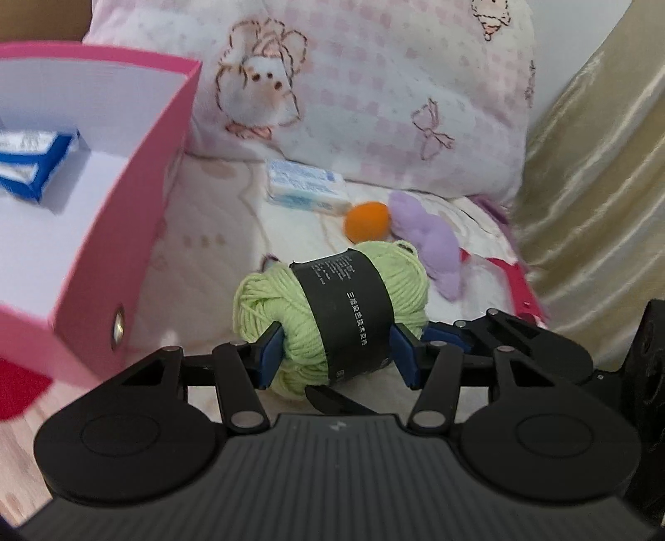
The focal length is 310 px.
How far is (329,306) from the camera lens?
14.3 cm

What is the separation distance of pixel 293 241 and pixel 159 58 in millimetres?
187

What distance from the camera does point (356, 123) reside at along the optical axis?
30.8 centimetres

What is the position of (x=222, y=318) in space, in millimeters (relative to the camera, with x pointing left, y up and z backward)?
(75, -41, -196)

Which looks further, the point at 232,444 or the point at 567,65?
the point at 567,65

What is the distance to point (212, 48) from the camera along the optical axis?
0.217 metres

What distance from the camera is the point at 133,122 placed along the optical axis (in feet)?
0.662

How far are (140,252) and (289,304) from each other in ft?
0.327

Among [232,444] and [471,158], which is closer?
[232,444]

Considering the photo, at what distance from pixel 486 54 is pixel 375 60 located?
0.176 m

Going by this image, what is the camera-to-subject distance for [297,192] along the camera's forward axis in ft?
0.894

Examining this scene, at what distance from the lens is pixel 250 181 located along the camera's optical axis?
27.8cm

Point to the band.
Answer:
[349, 321]

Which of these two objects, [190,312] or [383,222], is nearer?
[190,312]

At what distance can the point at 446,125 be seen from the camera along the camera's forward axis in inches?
13.51

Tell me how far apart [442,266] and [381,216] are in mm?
80

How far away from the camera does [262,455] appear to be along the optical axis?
0.154 feet

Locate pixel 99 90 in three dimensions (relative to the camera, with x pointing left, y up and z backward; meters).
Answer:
(0.189, 0.133, -0.167)
